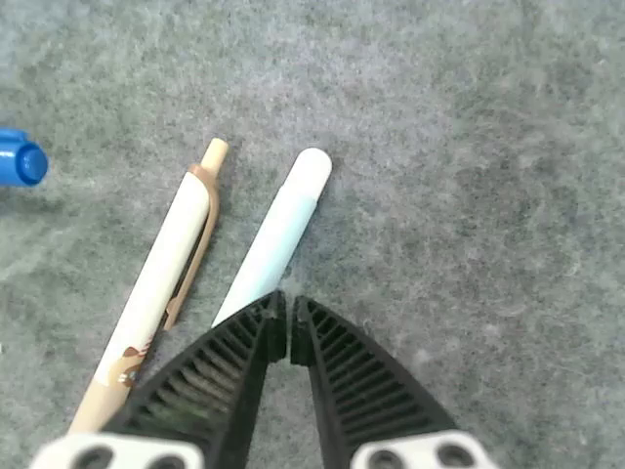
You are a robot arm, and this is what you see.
Q1. the depth at the spot at (503, 234)? Tell me briefly.
A1. Looks like 13.8 centimetres.

Q2. the depth at the spot at (218, 406)? Tell me briefly.
A2. Looks like 8.3 centimetres.

Q3. the depth at the spot at (450, 177)? Tell me briefly.
A3. Looks like 14.0 centimetres.

